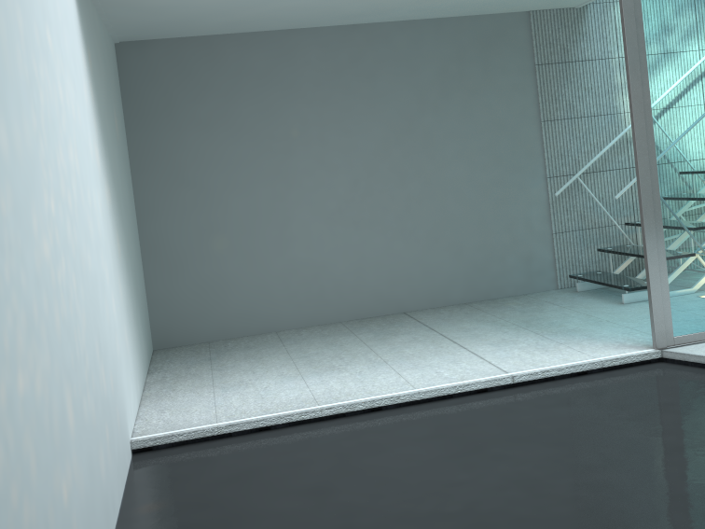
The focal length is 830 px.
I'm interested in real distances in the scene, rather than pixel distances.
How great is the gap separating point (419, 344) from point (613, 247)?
6.36ft

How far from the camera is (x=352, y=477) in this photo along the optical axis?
296 centimetres

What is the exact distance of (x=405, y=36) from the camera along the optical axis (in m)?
5.59

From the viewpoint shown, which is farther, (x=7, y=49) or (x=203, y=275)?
(x=203, y=275)

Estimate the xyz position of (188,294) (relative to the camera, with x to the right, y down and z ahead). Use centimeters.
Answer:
(-107, 19, 547)

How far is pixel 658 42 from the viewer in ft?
12.5

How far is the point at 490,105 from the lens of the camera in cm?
575

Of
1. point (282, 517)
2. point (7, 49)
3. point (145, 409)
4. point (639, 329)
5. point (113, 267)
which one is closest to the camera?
point (7, 49)

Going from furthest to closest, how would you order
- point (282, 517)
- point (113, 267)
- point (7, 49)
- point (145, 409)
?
point (145, 409) → point (113, 267) → point (282, 517) → point (7, 49)

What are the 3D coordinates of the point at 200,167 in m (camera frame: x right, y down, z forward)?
(-0.99, -0.64, 5.42)

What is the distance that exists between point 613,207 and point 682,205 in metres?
2.10

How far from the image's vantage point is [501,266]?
5866mm

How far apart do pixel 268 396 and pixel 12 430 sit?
95.5 inches

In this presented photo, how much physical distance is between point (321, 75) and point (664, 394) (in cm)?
313

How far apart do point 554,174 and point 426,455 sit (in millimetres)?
3310

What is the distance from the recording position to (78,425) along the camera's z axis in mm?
2301

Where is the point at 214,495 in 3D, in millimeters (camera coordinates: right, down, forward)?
(-477, 801, 2946)

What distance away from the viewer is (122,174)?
4.69 metres

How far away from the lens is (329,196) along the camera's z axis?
5592 millimetres

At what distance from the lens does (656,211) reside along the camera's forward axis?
3.89 meters

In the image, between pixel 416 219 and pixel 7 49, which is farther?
pixel 416 219

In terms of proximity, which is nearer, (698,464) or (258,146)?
(698,464)

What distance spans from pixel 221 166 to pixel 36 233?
3480mm
